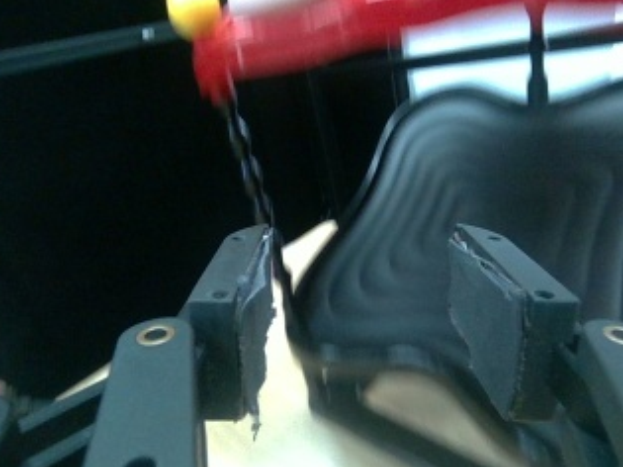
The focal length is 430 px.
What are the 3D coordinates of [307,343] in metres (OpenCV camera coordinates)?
(-0.003, 0.084, 0.330)

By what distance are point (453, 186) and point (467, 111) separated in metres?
0.08

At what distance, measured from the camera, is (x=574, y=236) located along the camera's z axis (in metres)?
0.28

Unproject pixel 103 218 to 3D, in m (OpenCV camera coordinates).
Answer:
(-0.524, -0.037, 1.101)

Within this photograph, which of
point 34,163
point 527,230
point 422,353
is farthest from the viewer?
point 34,163

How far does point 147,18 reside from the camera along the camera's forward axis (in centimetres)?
109.0

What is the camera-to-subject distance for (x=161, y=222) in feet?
3.91

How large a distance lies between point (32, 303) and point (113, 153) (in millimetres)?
407

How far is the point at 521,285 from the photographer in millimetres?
72

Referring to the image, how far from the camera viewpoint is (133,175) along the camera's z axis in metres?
1.13

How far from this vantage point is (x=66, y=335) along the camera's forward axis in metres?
1.09

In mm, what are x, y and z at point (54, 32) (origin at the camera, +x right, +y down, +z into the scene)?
(-572, -448, 970)

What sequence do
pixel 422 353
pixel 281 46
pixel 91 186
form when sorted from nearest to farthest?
pixel 281 46
pixel 422 353
pixel 91 186

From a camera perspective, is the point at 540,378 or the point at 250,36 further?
the point at 250,36

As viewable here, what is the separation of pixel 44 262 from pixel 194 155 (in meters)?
0.46

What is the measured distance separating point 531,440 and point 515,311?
189 mm

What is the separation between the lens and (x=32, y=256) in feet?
3.35

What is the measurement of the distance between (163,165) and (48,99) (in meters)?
0.29

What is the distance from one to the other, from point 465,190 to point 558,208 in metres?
0.07

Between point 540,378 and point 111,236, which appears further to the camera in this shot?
point 111,236

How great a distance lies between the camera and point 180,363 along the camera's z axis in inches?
2.43

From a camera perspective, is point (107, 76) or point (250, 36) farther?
point (107, 76)

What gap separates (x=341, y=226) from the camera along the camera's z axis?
40.4 centimetres
